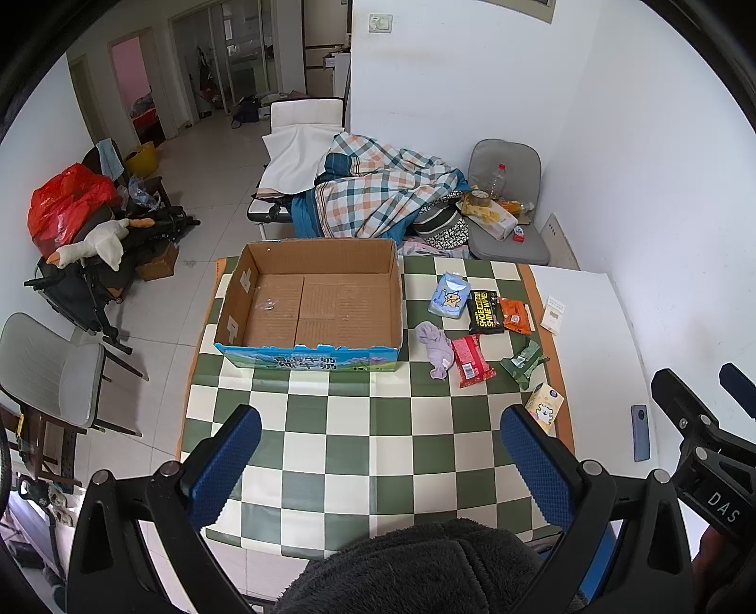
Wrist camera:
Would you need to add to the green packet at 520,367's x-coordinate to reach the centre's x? no
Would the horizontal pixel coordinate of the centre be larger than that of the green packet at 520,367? no
